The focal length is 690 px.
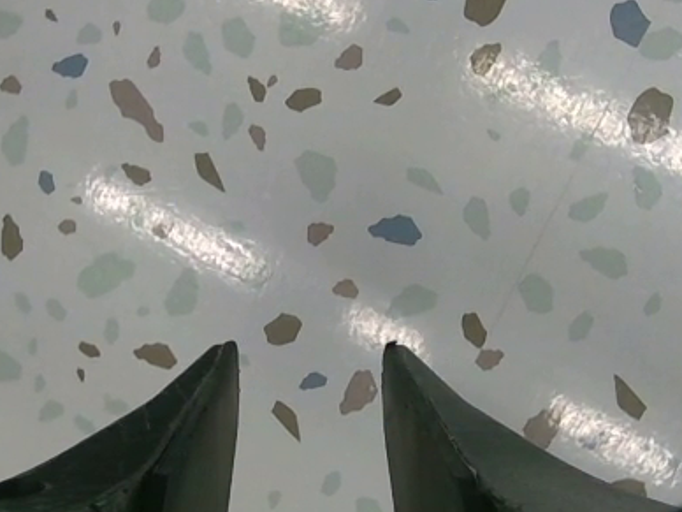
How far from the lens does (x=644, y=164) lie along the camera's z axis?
24.7 centimetres

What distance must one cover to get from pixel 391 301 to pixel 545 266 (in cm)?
5.9

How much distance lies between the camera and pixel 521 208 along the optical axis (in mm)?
257

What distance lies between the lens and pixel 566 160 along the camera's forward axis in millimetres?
252

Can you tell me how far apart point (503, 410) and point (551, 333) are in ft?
0.116

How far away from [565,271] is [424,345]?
0.059m

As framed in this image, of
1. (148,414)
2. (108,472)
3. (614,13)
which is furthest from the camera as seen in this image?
(614,13)

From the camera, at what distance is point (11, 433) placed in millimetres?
308

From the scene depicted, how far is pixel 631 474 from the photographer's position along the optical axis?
10.31 inches

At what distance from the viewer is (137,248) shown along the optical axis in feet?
0.935

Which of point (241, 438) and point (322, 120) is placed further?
point (241, 438)

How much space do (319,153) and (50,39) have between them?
0.399 ft

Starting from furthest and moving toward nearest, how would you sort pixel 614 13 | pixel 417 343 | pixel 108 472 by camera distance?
pixel 417 343 > pixel 614 13 > pixel 108 472

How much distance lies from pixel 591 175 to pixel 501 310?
0.058m

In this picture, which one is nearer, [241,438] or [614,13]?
[614,13]

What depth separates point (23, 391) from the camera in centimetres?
30.4

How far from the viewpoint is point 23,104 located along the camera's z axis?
0.286 m

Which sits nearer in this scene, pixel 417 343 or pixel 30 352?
pixel 417 343

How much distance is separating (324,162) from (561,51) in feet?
0.306

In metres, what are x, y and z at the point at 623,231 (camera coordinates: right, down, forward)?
(0.101, -0.009, 0.252)

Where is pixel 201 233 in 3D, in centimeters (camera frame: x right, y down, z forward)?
(-5.7, -0.9, 27.9)

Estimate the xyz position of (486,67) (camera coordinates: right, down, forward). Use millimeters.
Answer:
(52, -67, 252)

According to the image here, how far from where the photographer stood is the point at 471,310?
26.5cm
